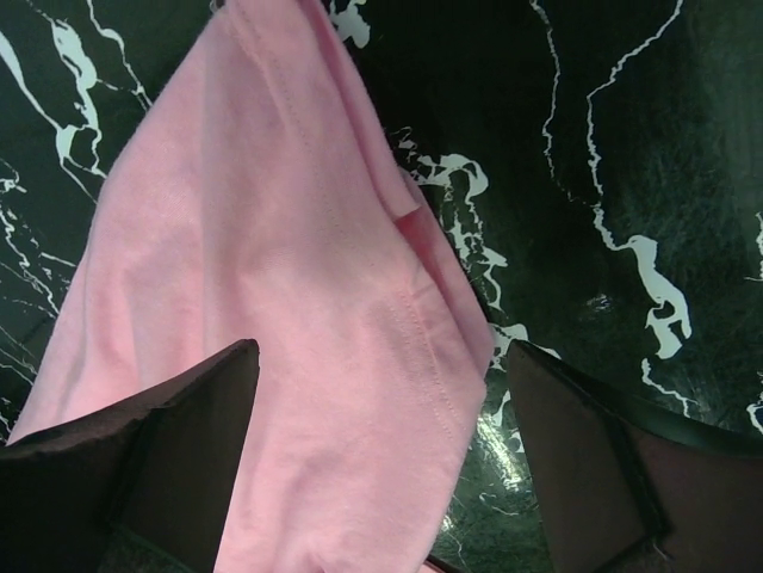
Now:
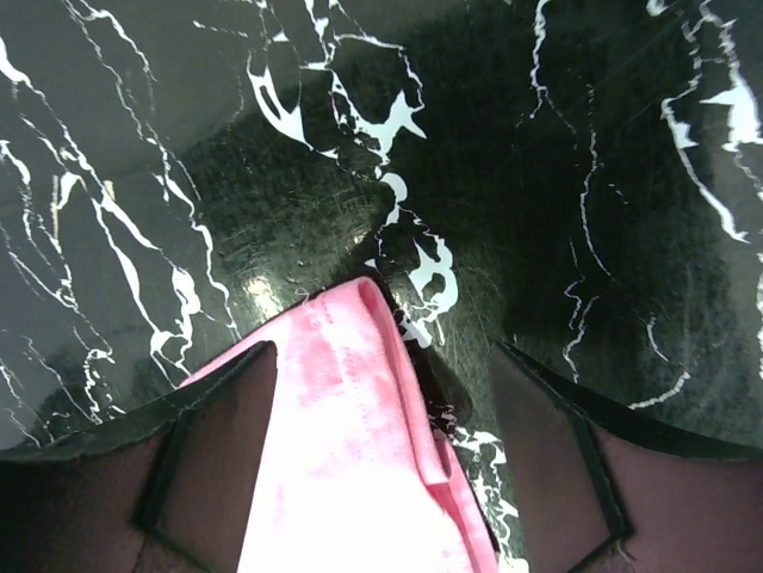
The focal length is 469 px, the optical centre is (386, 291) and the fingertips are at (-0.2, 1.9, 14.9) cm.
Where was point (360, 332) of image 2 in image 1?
[290, 36]
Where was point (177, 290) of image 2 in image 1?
[64, 58]
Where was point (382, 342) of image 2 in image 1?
[317, 47]
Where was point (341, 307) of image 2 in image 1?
[262, 4]
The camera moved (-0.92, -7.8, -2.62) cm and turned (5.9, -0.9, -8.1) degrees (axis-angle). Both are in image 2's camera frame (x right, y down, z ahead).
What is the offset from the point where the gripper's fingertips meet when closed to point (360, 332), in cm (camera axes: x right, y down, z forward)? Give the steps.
Match in image 1: (290, 36)
Lens distortion: small
Corrected for the turn = (290, 36) rotated by (-5.9, 0.9, 8.1) degrees = (334, 86)
Disparity in y = 86 − 332 = -246 px
Pixels from centre = 86 − 291 = -205 px
Depth = (focal length × move down − pixels from centre × move ahead) ÷ disparity = (469 × (-7.8) − (-205) × (-2.62)) ÷ (-246) = (-3658.2 − 537.1) ÷ (-246) = -4195.3 ÷ (-246) = 17.1 cm
Right of the camera = (x − centre x) × depth ÷ focal length = (360 − 386) × 17.1 ÷ 469 = -0.9 cm
Down from the camera = (y − centre y) × depth ÷ focal length = (332 − 291) × 17.1 ÷ 469 = 1.5 cm
Offset = (right, down, depth) − fingertips = (-0.9, 1.5, 17.1) − (-0.2, 1.9, 14.9) = (-0.7, -0.4, 2.2) cm
Would closing now pinch that exact spot? no
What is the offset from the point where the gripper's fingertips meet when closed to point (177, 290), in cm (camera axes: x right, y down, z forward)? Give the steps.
Match in image 1: (64, 58)
Lens distortion: small
Corrected for the turn = (64, 58) rotated by (-5.9, 0.9, 8.1) degrees = (120, 78)
Disparity in y = 78 − 290 = -212 px
Pixels from centre = 78 − 291 = -213 px
Depth = (focal length × move down − pixels from centre × move ahead) ÷ disparity = (469 × (-7.8) − (-213) × (-2.62)) ÷ (-212) = (-3658.2 − 558.06) ÷ (-212) = -4216.26 ÷ (-212) = 19.9 cm
Right of the camera = (x − centre x) × depth ÷ focal length = (177 − 386) × 19.9 ÷ 469 = -8.9 cm
Down from the camera = (y − centre y) × depth ÷ focal length = (290 − 291) × 19.9 ÷ 469 = 0.0 cm
Offset = (right, down, depth) − fingertips = (-8.9, 0.0, 19.9) − (-0.2, 1.9, 14.9) = (-8.7, -1.9, 5.0) cm
Would closing now pinch that exact spot? no
